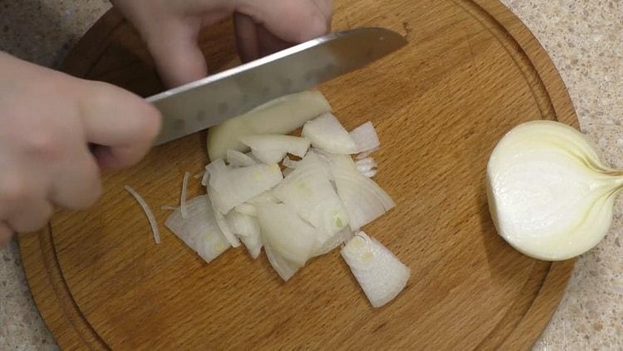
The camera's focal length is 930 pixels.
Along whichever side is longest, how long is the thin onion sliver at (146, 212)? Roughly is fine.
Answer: 38 mm.
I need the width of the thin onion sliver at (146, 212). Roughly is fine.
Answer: 4 mm.
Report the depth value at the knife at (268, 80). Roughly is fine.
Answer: 518 mm.
